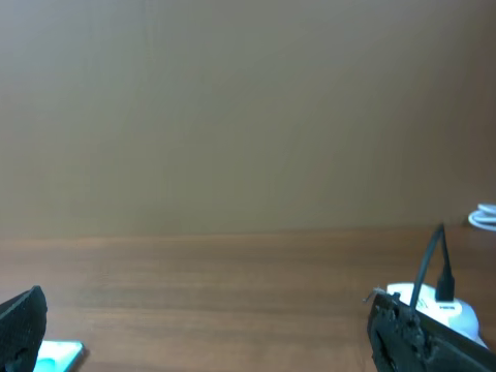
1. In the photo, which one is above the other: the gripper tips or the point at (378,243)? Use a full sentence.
In the photo, the point at (378,243) is above the gripper tips.
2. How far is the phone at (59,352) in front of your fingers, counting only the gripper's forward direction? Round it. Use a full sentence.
The approach-axis offset between the TCP and the phone at (59,352) is 20 centimetres.
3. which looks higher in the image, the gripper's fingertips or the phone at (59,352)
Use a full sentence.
In the image, the gripper's fingertips appear higher than the phone at (59,352).
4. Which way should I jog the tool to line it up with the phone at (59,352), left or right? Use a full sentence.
Compared with the jaws, the phone at (59,352) is off to the left.
